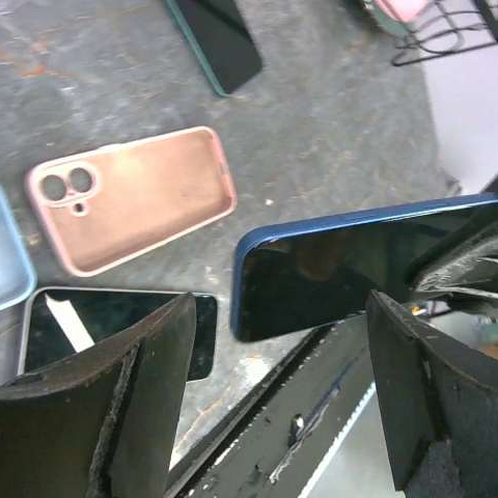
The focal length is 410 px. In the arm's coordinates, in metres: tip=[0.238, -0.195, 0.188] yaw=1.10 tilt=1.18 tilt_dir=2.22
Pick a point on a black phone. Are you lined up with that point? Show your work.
Black phone: at (213, 26)
Where the gripper would land if it went straight down: (93, 299)
Error right in the picture ≈ 0.085 m
Error up in the picture ≈ 0.232 m
Picture right, in the arm's axes = (cos(yaw), sin(yaw)) = (cos(1.10), sin(1.10)) = (0.454, 0.891)
Picture up, in the arm's axes = (-sin(yaw), cos(yaw)) = (-0.891, 0.454)
Move = error right * picture right + error up * picture up = 0.085 * (0.454, 0.891) + 0.232 * (-0.891, 0.454) = (-0.168, 0.181) m
New position = tip + move = (0.238, -0.195) + (-0.168, 0.181) = (0.070, -0.014) m
Length of the move = sqrt((-0.168)^2 + 0.181^2) = 0.247 m
Lined up (within 0.02 m)? 0.247 >= 0.02, so no
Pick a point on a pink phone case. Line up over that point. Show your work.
Pink phone case: at (153, 189)
Where the gripper would land if it went straight down: (93, 299)
Error right in the picture ≈ 0.041 m
Error up in the picture ≈ 0.082 m
Picture right, in the arm's axes = (cos(yaw), sin(yaw)) = (cos(1.10), sin(1.10)) = (0.454, 0.891)
Picture up, in the arm's axes = (-sin(yaw), cos(yaw)) = (-0.891, 0.454)
Move = error right * picture right + error up * picture up = 0.041 * (0.454, 0.891) + 0.082 * (-0.891, 0.454) = (-0.054, 0.074) m
New position = tip + move = (0.238, -0.195) + (-0.054, 0.074) = (0.184, -0.121) m
Length of the move = sqrt((-0.054)^2 + 0.074^2) = 0.092 m
Lined up already (within 0.02 m)? 0.092 >= 0.02, so no
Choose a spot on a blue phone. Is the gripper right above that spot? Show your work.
Blue phone: at (305, 274)
Where the gripper would land if it went straight down: (93, 299)
Error right in the picture ≈ 0.027 m
Error up in the picture ≈ 0.010 m
Picture right, in the arm's axes = (cos(yaw), sin(yaw)) = (cos(1.10), sin(1.10)) = (0.454, 0.891)
Picture up, in the arm's axes = (-sin(yaw), cos(yaw)) = (-0.891, 0.454)
Move = error right * picture right + error up * picture up = 0.027 * (0.454, 0.891) + 0.010 * (-0.891, 0.454) = (0.003, 0.029) m
New position = tip + move = (0.238, -0.195) + (0.003, 0.029) = (0.241, -0.166) m
Length of the move = sqrt(0.003^2 + 0.029^2) = 0.029 m
Lined up (within 0.02 m)? 0.029 >= 0.02, so no
